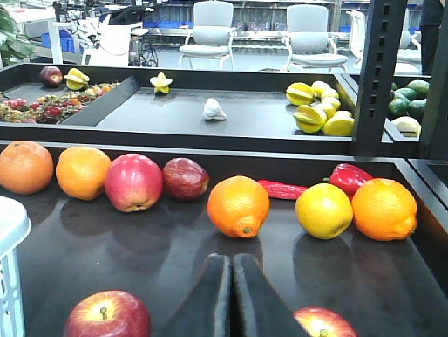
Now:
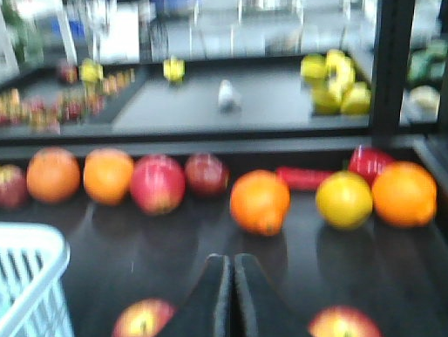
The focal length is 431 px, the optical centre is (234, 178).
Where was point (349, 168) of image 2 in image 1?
[330, 180]
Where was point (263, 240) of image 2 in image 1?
[239, 242]
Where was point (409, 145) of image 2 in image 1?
[390, 161]
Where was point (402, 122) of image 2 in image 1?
[384, 141]
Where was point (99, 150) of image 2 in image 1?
[76, 146]
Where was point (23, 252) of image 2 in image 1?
out of view
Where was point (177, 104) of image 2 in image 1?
[161, 113]
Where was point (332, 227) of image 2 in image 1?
[311, 234]
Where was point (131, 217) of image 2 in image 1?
[102, 213]
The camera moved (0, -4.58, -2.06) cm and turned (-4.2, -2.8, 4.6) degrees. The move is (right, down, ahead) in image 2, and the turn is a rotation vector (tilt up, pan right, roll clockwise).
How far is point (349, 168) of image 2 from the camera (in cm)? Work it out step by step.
In image 1: (330, 180)
Lens distortion: small
Without the rotation = (330, 180) rotated by (4.2, 2.8, -4.6) degrees = (351, 140)
Parallax in y = 140 - 168 = -28 px
Pixels from centre = 140 - 178 = -38 px
Depth = (focal length * move down - pixels from centre * move ahead) / parallax = (431 * (-4.58) - (-38) * (-2.06)) / (-28) = (-1973.98 - 78.28) / (-28) = -2052.26 / (-28) = 73.3 cm
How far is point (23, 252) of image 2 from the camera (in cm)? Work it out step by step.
In image 1: out of view, so can't triangulate
Depth by eye ≈ 46.7 cm
